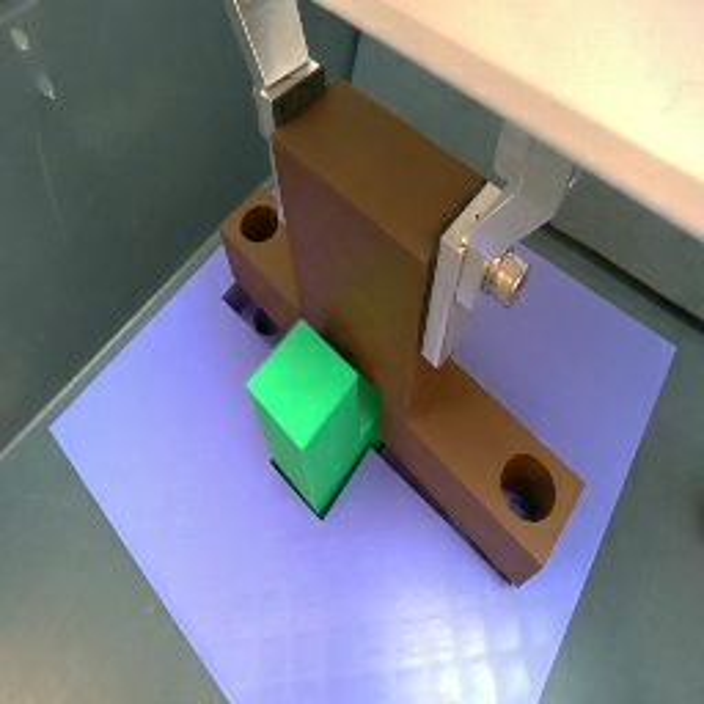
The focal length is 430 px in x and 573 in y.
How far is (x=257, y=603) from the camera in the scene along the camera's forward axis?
0.588 ft

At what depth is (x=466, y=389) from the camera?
0.176 meters

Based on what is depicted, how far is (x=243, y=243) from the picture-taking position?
0.211m

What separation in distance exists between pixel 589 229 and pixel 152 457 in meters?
0.306

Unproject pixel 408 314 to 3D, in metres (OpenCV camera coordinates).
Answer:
(0.019, -0.008, 0.127)

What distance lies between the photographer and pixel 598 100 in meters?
0.062

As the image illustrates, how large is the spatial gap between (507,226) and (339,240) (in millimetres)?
53

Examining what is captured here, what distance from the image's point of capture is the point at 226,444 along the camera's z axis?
0.685 feet

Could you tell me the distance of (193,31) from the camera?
0.934 ft

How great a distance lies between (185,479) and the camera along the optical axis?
0.202 metres

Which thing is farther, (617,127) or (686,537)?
(686,537)

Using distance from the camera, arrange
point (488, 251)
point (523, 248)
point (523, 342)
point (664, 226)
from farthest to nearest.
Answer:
point (664, 226) > point (523, 248) > point (523, 342) > point (488, 251)

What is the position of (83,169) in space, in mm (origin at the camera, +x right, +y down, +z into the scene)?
(-160, -84, 261)

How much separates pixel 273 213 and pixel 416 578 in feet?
0.492

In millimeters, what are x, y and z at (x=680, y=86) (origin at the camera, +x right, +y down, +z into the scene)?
(45, -27, 57)

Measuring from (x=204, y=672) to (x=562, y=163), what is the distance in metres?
0.231

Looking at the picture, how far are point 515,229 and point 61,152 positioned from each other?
0.871 feet

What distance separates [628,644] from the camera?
214mm

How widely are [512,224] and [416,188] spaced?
0.101 ft

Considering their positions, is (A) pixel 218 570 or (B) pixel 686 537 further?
(B) pixel 686 537

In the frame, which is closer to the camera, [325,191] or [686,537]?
[325,191]

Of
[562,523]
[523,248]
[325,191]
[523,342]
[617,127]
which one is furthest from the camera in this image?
[523,248]

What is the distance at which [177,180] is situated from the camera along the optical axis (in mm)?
307
